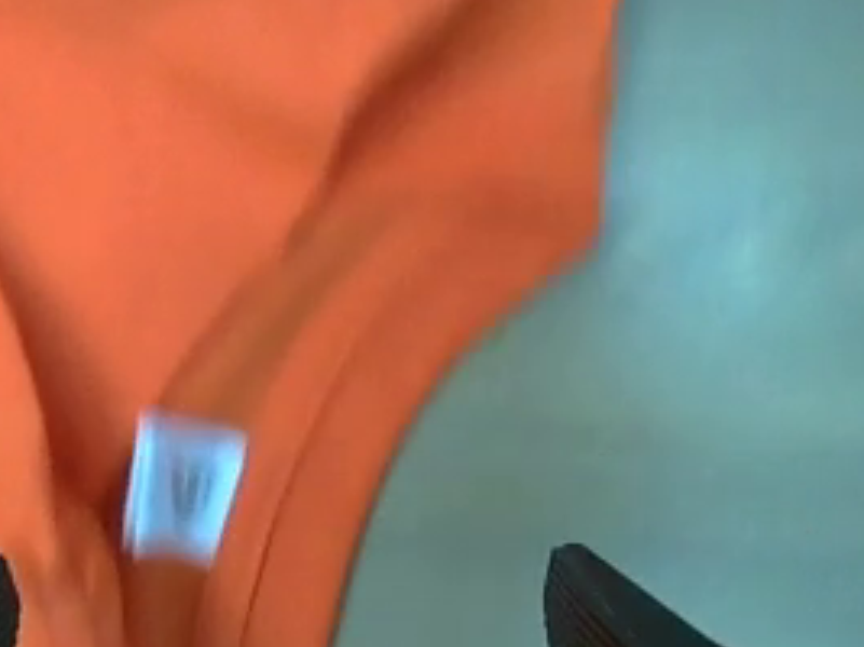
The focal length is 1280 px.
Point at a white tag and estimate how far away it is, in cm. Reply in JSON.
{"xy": [179, 483], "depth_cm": 26.8}
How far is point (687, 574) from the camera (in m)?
0.256
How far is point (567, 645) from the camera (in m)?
0.142
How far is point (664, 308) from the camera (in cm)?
25.2
